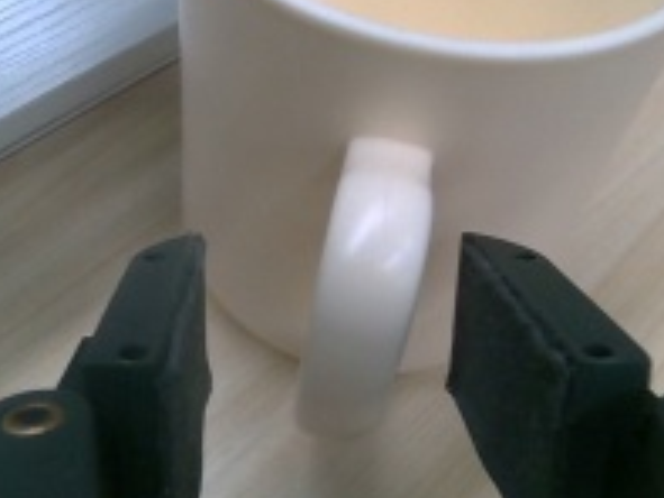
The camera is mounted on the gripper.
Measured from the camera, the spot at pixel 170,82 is 20.6 cm away.
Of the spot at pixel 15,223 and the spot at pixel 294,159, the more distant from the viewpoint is the spot at pixel 15,223.
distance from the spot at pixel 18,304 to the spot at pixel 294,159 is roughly 9.3 cm
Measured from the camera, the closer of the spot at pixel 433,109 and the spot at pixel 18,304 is the spot at pixel 433,109.
